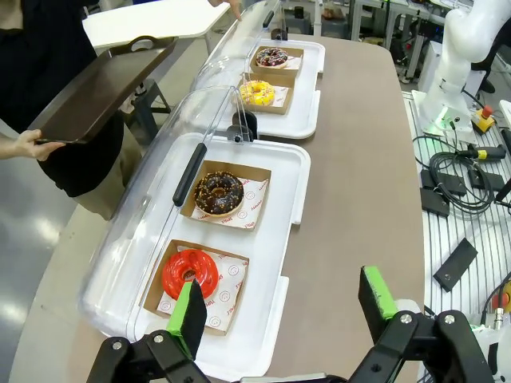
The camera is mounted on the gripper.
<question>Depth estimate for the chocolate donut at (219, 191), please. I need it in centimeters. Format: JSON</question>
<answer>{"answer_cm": 53.7}</answer>
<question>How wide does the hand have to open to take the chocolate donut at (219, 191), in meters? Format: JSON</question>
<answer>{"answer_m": 0.091}</answer>
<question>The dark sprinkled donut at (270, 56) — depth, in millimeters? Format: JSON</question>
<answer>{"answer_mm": 773}</answer>
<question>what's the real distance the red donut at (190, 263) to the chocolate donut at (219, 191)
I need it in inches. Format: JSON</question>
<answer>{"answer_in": 5.9}</answer>
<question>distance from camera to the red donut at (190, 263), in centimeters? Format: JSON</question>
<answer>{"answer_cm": 45.1}</answer>
